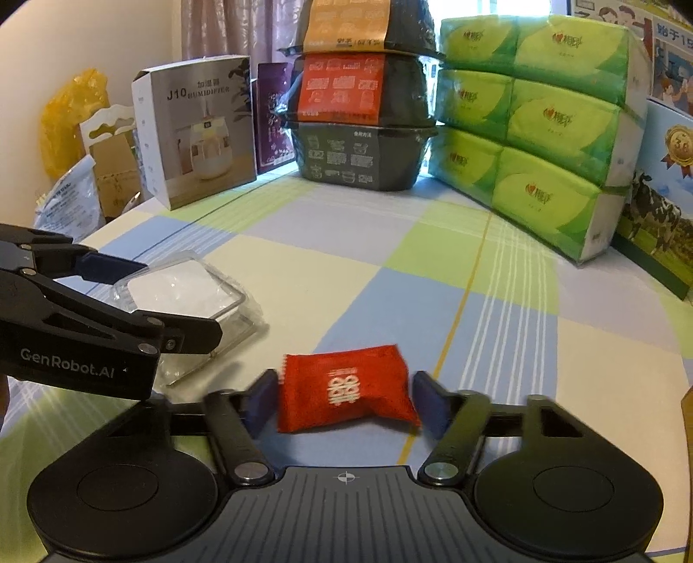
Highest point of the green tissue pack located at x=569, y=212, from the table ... 7.7 centimeters
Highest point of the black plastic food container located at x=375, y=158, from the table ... 7.7 centimeters
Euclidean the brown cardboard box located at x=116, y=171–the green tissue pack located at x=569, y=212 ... 115.5 centimeters
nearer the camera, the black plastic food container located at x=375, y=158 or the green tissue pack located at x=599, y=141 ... the green tissue pack
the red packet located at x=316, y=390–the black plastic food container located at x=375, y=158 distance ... 29.8 centimeters
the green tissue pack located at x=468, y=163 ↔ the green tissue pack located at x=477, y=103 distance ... 7.9 centimeters
